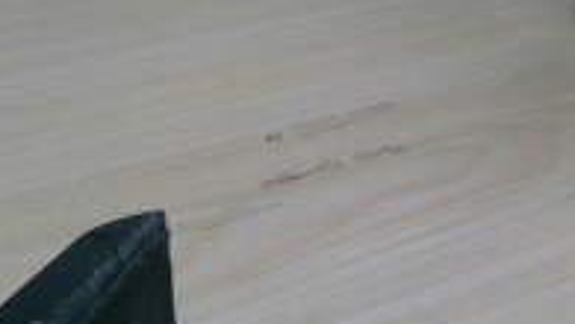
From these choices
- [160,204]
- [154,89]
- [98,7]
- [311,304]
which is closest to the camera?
[311,304]

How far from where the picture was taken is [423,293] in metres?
0.18

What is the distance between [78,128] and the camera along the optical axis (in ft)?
0.88

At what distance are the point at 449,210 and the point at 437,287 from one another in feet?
0.11

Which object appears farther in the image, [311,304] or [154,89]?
[154,89]

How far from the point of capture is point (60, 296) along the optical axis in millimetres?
76

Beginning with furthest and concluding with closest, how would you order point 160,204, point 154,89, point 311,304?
point 154,89 > point 160,204 > point 311,304

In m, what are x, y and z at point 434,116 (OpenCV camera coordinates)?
(0.058, -0.018, 0.247)

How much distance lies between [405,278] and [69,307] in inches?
5.07

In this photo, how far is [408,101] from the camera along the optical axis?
256 mm

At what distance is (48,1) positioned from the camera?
0.36 metres

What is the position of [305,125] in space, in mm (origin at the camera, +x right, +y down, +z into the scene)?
(8, -14, 253)

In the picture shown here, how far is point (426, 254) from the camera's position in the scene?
0.633 ft

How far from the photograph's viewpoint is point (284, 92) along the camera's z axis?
0.27 meters

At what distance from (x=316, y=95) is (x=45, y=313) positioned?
0.20 meters

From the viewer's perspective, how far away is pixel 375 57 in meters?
0.28

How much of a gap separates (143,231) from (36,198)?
0.16 meters

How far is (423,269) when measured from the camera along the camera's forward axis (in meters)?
0.19

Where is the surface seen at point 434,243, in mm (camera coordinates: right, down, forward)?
(46, 25, 196)

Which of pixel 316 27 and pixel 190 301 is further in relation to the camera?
pixel 316 27

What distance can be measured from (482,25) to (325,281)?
16.6cm

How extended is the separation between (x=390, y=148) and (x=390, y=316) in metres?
0.08

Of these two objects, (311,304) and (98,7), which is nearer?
(311,304)
